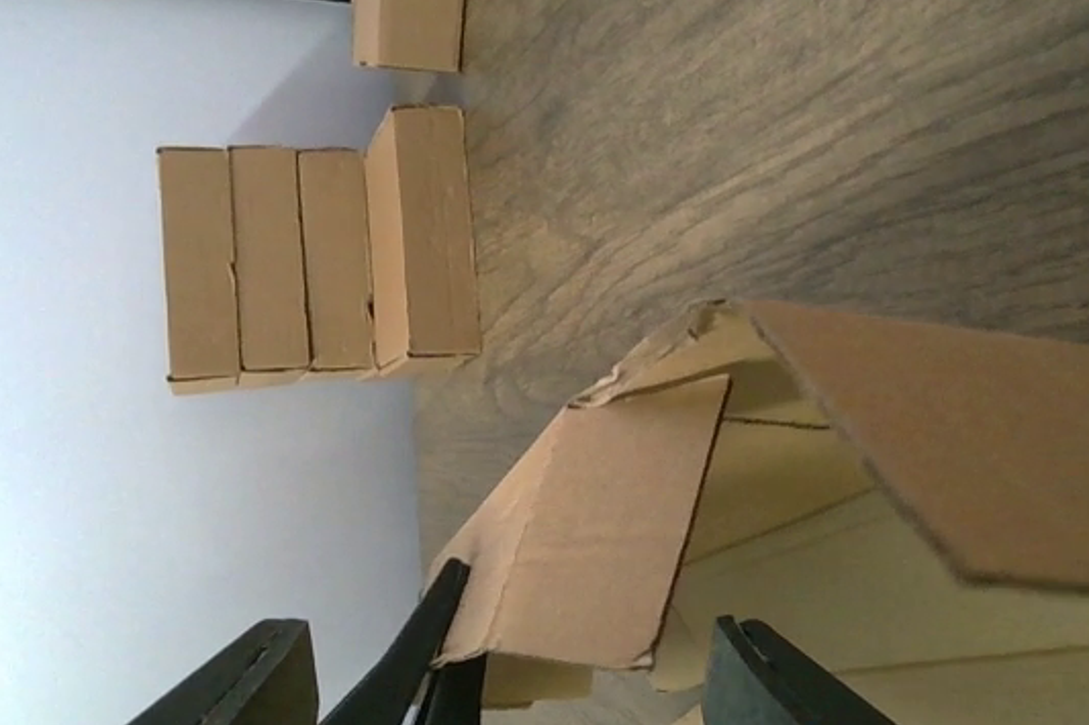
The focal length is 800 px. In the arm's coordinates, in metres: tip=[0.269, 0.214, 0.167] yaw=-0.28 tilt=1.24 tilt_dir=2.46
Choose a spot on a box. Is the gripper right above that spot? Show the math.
Box: pixel (595, 521)
Spot straight below the gripper: (630, 647)
Offset right in the image ≈ -0.022 m
Offset up in the image ≈ 0.010 m
Image right, in the arm's axes = (cos(yaw), sin(yaw)) = (cos(-0.28), sin(-0.28)) = (0.961, -0.276)
Image up, in the arm's axes = (-sin(yaw), cos(yaw)) = (0.276, 0.961)
Move = offset right × image right + offset up × image up = -0.022 × (0.961, -0.276) + 0.010 × (0.276, 0.961) = (-0.018, 0.016) m
Goal = tip + move = (0.269, 0.214) + (-0.018, 0.016) = (0.251, 0.230) m
Distance to move = √((-0.018)² + 0.016²) = 0.024 m
Lined up (within 0.02 m)? 0.024 ≥ 0.02, so no
